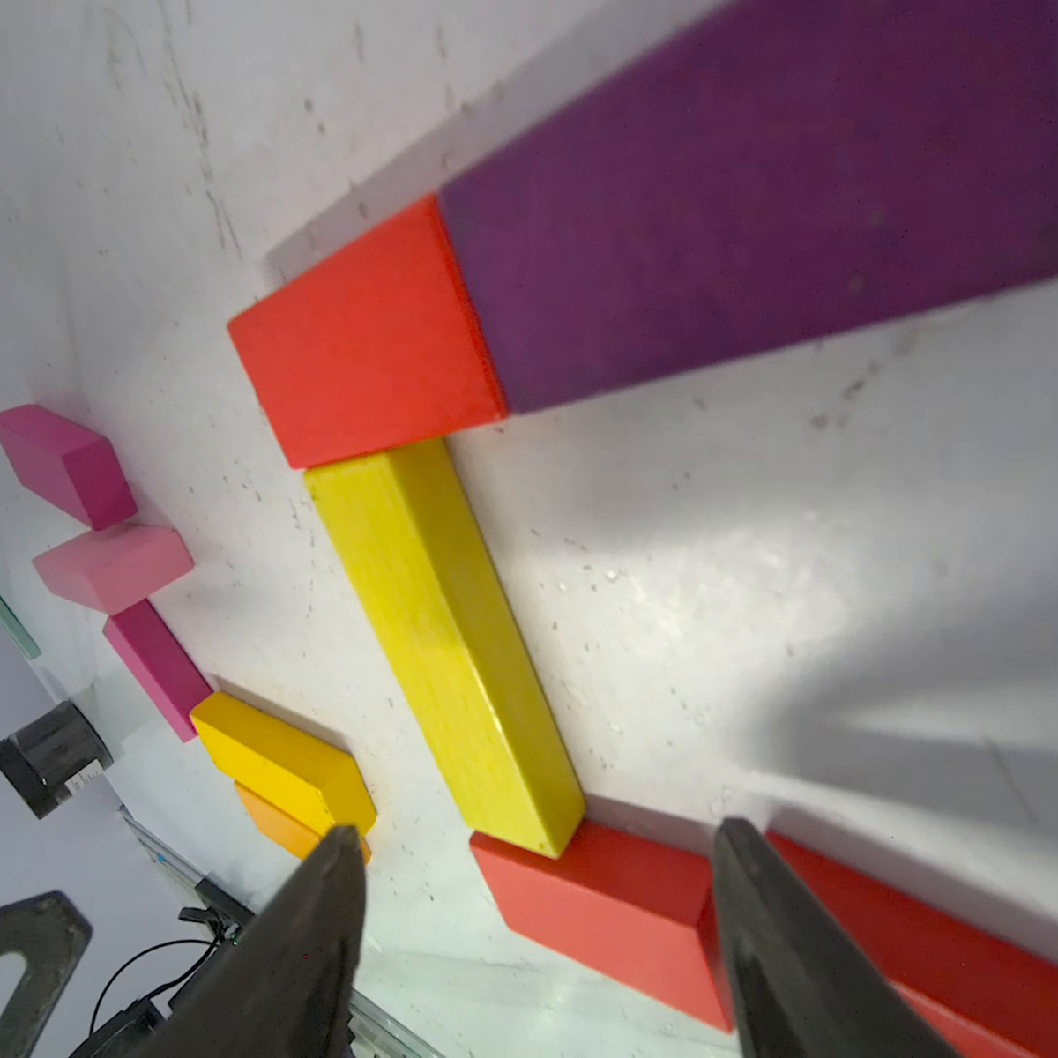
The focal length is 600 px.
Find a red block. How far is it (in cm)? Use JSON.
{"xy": [617, 905], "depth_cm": 12.1}
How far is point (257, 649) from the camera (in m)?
0.21
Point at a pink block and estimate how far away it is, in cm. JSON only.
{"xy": [64, 460], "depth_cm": 19.6}
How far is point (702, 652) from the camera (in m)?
0.10
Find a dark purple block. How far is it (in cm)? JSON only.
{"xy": [817, 174], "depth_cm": 5.2}
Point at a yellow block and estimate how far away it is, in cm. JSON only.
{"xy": [388, 501], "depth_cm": 10.7}
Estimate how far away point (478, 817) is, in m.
0.14
